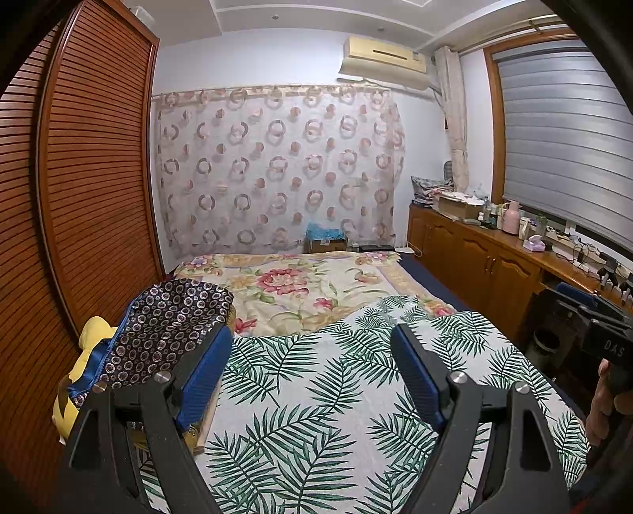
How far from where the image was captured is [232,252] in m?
2.173

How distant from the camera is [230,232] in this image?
83.02 inches

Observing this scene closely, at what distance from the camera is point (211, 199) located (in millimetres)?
1981

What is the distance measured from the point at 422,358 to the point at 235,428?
0.272 m

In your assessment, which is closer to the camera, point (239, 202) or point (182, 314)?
point (182, 314)

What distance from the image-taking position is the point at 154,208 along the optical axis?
1.935 m

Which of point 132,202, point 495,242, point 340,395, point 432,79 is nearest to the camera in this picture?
point 340,395

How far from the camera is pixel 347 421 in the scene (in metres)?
0.264

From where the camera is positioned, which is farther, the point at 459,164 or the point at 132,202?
the point at 459,164

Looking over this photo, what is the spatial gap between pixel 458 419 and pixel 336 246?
1.952m

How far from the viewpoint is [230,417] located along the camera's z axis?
0.261 m

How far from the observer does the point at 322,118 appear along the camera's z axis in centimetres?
183.4

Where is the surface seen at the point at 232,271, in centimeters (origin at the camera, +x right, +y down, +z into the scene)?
(-42.7, 3.5, 130.1)

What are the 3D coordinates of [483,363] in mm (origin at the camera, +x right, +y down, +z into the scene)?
(300, 171, 321)

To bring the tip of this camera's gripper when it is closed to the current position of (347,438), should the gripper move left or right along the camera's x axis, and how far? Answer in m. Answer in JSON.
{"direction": "right", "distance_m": 0.045}

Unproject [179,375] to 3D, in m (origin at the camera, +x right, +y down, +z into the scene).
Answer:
(-0.047, 0.040, 0.073)

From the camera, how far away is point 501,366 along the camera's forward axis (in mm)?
305

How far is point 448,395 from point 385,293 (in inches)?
42.58

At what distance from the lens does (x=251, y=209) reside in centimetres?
206.0

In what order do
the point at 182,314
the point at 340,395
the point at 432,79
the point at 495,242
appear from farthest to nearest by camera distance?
the point at 432,79
the point at 495,242
the point at 182,314
the point at 340,395

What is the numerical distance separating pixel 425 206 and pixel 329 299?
1544mm

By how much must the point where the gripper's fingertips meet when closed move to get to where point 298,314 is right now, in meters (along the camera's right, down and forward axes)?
(-0.048, 0.159, 0.806)

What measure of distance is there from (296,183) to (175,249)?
51.41 inches

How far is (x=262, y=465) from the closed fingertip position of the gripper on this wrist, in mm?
210

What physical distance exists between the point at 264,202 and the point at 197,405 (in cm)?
210.2

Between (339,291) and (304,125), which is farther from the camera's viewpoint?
(304,125)

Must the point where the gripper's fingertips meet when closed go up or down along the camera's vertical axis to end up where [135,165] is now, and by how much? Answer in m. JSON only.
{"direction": "up", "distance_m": 0.501}
